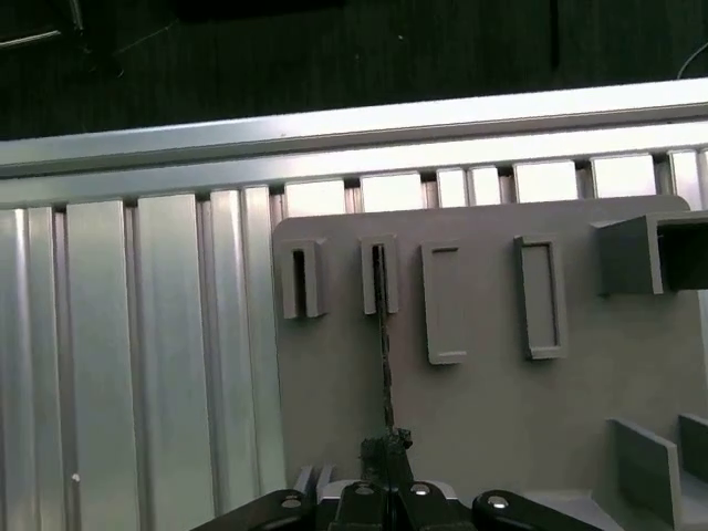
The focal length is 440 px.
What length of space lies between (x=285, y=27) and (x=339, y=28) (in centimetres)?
13.1

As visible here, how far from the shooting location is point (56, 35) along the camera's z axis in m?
1.095

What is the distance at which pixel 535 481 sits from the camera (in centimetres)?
21.2

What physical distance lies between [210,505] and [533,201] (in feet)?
0.746

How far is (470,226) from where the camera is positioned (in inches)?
8.55

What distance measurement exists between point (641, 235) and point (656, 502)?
0.366 feet

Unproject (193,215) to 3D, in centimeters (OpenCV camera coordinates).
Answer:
(-8.4, -3.0, 23.0)

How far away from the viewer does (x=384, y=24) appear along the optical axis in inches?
41.99

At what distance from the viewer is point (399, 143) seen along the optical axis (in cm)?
22.9

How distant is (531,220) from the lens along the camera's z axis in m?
0.216

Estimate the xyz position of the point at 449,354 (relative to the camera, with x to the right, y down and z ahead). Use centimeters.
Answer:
(4.5, 3.9, 20.4)

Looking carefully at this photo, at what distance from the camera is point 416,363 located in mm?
216

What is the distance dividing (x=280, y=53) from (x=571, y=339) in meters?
1.066

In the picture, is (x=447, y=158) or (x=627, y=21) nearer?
(x=447, y=158)

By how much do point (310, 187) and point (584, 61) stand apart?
1115 mm

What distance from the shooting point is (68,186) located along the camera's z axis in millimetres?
233

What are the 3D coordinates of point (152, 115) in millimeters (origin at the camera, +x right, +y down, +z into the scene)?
(-496, -386, 1078)

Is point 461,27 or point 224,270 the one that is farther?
point 461,27

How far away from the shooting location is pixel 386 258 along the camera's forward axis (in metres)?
0.195

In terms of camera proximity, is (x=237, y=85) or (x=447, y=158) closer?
(x=447, y=158)

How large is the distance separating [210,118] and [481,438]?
1053 millimetres
